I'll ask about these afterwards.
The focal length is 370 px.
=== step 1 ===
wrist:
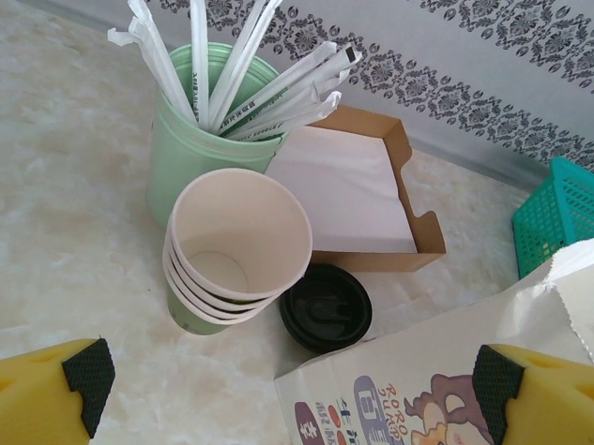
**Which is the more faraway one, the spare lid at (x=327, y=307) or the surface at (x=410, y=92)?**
The surface at (x=410, y=92)

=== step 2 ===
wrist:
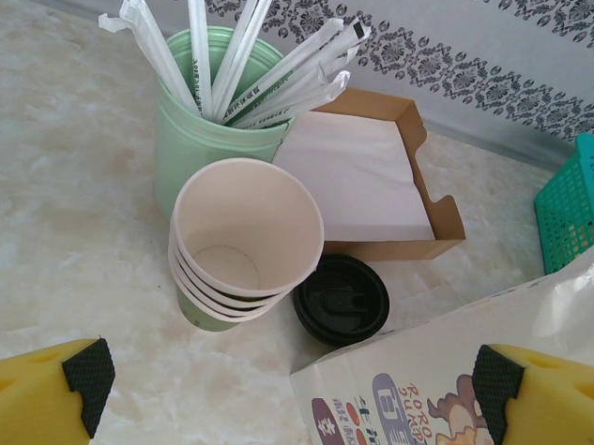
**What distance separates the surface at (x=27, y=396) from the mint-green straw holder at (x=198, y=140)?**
20.3 cm

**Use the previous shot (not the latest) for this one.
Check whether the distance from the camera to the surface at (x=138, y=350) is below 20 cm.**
Nope

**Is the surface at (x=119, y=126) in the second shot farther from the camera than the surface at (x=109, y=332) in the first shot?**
Yep

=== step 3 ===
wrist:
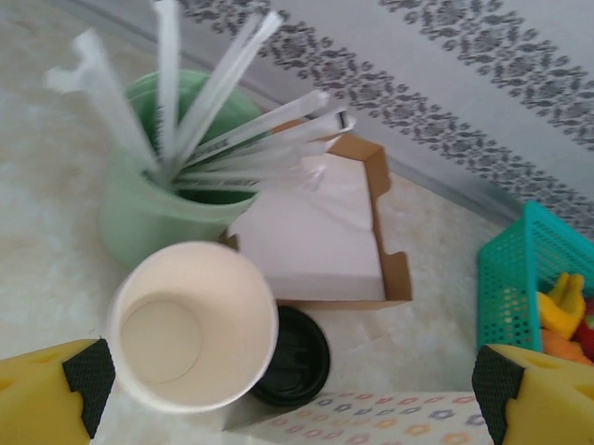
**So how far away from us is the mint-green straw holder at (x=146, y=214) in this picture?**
23.3 cm

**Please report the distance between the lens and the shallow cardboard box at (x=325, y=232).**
44.1 cm

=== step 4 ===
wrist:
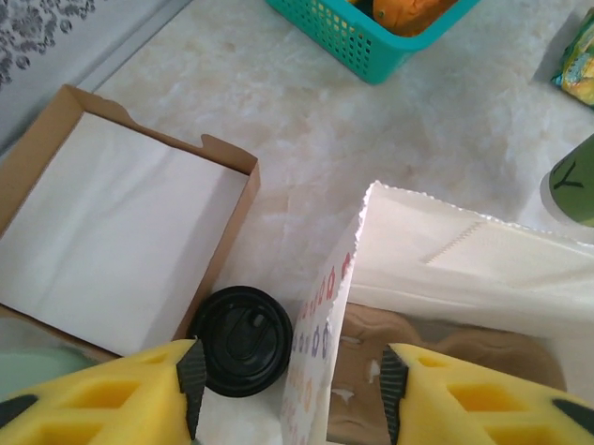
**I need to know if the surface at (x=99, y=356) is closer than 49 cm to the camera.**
Yep

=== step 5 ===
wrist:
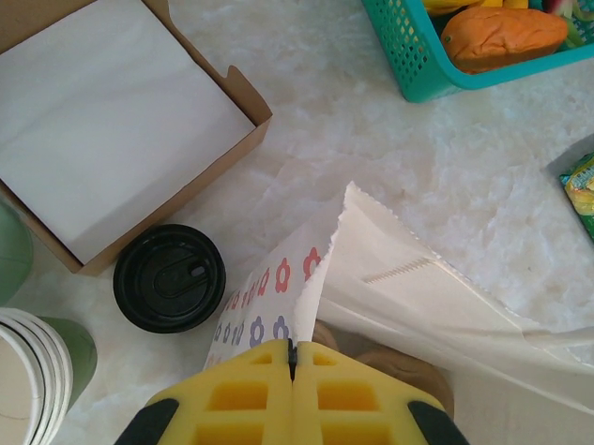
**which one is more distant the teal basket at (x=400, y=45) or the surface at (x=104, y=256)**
The teal basket at (x=400, y=45)

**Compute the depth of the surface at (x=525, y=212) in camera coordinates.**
44.4 cm

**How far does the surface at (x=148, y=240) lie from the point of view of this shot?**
30.6 cm

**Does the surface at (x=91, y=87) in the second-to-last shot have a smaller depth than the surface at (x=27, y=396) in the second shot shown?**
Nope

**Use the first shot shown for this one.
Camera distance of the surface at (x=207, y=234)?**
29.1 cm

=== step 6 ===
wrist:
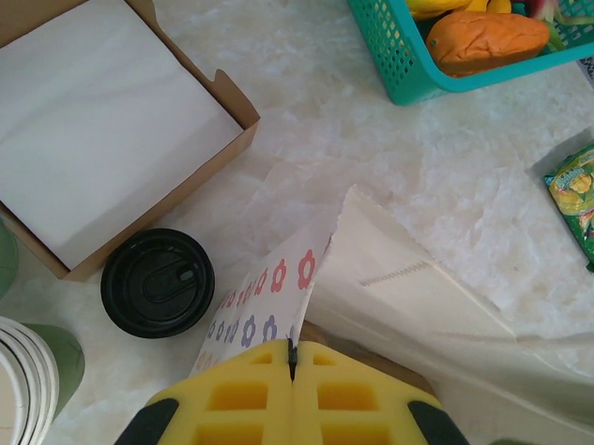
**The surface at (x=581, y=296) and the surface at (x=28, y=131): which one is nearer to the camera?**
The surface at (x=28, y=131)

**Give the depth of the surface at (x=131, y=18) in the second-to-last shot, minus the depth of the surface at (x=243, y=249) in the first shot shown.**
4.6 cm

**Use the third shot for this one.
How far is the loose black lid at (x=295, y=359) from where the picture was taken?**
35.7 cm

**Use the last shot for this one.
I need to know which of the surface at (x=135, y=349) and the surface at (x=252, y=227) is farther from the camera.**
The surface at (x=252, y=227)

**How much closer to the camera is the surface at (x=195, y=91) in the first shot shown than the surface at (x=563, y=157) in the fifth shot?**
17.6 cm

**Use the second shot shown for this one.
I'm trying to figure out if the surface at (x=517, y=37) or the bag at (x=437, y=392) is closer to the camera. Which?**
The bag at (x=437, y=392)

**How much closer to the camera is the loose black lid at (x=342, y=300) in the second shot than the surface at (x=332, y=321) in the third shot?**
6.1 cm

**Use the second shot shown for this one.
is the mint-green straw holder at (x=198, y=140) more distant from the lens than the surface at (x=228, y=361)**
Nope

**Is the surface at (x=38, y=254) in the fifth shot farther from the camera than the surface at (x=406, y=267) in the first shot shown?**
Nope

